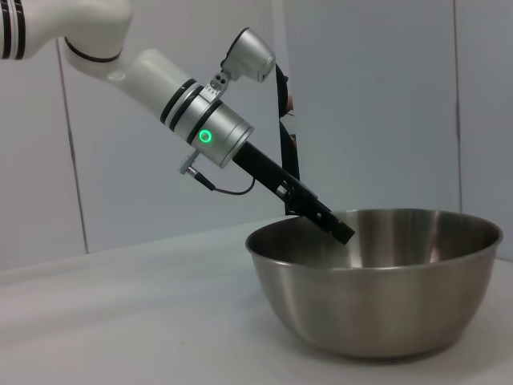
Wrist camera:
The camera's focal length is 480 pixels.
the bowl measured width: 17.9 centimetres
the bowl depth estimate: 35.0 centimetres
